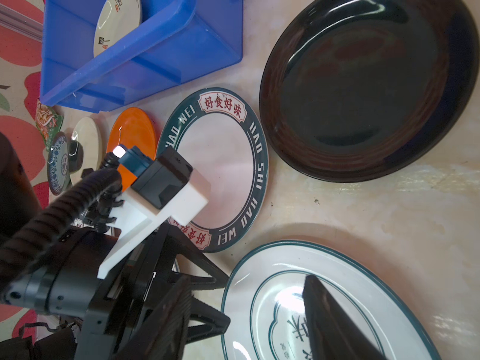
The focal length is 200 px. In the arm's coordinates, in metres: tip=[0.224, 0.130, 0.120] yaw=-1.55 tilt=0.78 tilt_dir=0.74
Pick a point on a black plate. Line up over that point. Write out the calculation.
Black plate: pixel (370, 73)
Going straight down, the gripper lands at: (304, 243)
Error right in the image ~ 0.056 m
Error up in the image ~ 0.131 m
Image right, in the arm's axes = (cos(yaw), sin(yaw)) = (cos(-1.55), sin(-1.55)) = (0.021, -1.000)
Image up, in the arm's axes = (-sin(yaw), cos(yaw)) = (1.000, 0.021)
Move = error right * image right + error up * image up = 0.056 * (0.021, -1.000) + 0.131 * (1.000, 0.021) = (0.132, -0.053) m
New position = tip + move = (0.224, 0.130) + (0.132, -0.053) = (0.356, 0.077) m
Distance to move = sqrt(0.132**2 + (-0.053)**2) = 0.142 m
Lined up before moving (within 0.02 m)? 0.142 >= 0.02, so no
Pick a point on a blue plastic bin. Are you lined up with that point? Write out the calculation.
Blue plastic bin: pixel (184, 43)
Going straight down, the gripper lands at: (304, 243)
Error right in the image ~ -0.095 m
Error up in the image ~ 0.178 m
Image right, in the arm's axes = (cos(yaw), sin(yaw)) = (cos(-1.55), sin(-1.55)) = (0.021, -1.000)
Image up, in the arm's axes = (-sin(yaw), cos(yaw)) = (1.000, 0.021)
Move = error right * image right + error up * image up = -0.095 * (0.021, -1.000) + 0.178 * (1.000, 0.021) = (0.176, 0.099) m
New position = tip + move = (0.224, 0.130) + (0.176, 0.099) = (0.400, 0.229) m
Distance to move = sqrt(0.176**2 + 0.099**2) = 0.202 m
Lined up (within 0.02 m)? 0.202 >= 0.02, so no
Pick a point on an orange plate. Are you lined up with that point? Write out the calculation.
Orange plate: pixel (132, 133)
Going straight down, the gripper lands at: (304, 243)
Error right in the image ~ -0.285 m
Error up in the image ~ 0.137 m
Image right, in the arm's axes = (cos(yaw), sin(yaw)) = (cos(-1.55), sin(-1.55)) = (0.021, -1.000)
Image up, in the arm's axes = (-sin(yaw), cos(yaw)) = (1.000, 0.021)
Move = error right * image right + error up * image up = -0.285 * (0.021, -1.000) + 0.137 * (1.000, 0.021) = (0.131, 0.288) m
New position = tip + move = (0.224, 0.130) + (0.131, 0.288) = (0.355, 0.418) m
Distance to move = sqrt(0.131**2 + 0.288**2) = 0.316 m
Lined up (within 0.02 m)? 0.316 >= 0.02, so no
